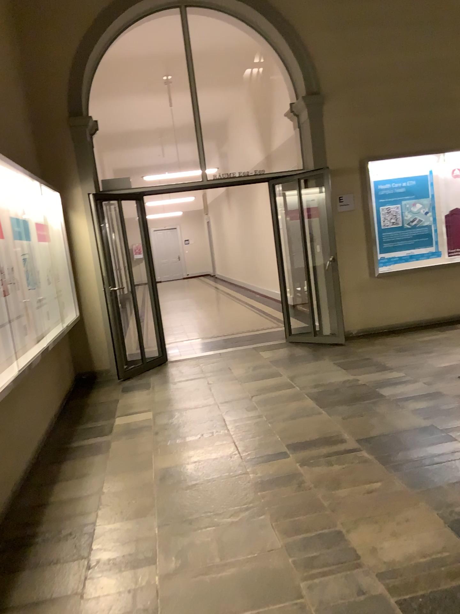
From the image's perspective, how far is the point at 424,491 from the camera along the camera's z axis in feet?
8.73

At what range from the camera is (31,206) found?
4.24m

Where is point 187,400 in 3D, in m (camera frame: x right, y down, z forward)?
(-0.39, 0.92, 4.66)

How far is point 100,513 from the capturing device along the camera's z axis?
112 inches

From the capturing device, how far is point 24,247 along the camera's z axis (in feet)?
12.9

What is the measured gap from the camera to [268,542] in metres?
2.40

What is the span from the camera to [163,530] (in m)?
2.61

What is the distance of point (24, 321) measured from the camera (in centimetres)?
375

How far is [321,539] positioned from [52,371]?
9.64 ft

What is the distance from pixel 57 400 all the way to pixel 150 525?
2360mm

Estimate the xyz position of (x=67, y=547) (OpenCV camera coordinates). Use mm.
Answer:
(-817, 1244, 2568)

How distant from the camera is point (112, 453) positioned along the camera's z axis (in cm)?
367

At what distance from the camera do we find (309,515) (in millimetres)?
2570

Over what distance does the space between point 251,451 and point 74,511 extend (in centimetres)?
117

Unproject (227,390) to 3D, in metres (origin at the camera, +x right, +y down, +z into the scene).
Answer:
(-0.01, 0.85, 4.79)

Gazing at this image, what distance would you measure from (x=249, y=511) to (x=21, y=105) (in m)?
4.05

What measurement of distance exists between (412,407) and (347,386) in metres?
0.78

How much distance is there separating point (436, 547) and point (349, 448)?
1067 millimetres
